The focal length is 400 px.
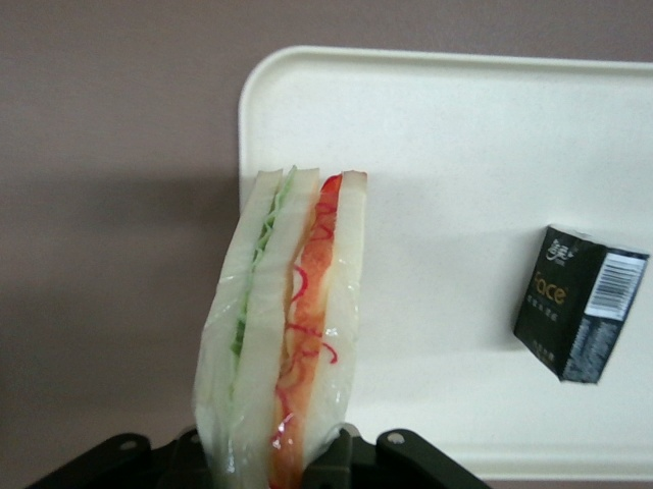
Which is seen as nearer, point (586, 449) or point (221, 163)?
point (221, 163)

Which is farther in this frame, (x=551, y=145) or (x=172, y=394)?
(x=172, y=394)

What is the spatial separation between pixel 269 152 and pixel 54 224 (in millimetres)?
139

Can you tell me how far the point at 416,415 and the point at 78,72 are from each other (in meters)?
0.297

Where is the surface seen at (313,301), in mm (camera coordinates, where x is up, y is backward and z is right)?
(-15, -117, -5)

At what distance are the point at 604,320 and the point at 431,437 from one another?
0.141m

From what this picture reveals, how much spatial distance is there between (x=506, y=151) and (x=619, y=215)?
8.5 cm

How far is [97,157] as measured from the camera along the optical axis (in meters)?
0.229

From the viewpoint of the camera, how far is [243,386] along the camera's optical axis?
0.346 feet

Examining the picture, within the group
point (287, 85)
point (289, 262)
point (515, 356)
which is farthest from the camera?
point (515, 356)

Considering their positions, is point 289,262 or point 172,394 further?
point 172,394

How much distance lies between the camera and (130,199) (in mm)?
235

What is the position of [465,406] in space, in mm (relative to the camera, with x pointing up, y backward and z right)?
(-109, -272, 94)

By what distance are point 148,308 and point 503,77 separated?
0.836 ft

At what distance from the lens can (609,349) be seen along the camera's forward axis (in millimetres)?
202

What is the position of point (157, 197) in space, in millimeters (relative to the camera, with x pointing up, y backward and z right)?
(31, -236, -102)

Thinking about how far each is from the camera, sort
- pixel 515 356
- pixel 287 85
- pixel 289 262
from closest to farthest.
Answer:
pixel 289 262 → pixel 287 85 → pixel 515 356

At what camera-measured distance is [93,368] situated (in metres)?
0.261

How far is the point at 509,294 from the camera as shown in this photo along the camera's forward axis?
0.832 feet

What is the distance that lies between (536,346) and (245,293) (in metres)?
0.189

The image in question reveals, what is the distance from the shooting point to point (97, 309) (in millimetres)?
251

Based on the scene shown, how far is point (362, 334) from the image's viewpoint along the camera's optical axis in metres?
0.257

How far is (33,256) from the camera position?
0.795 feet
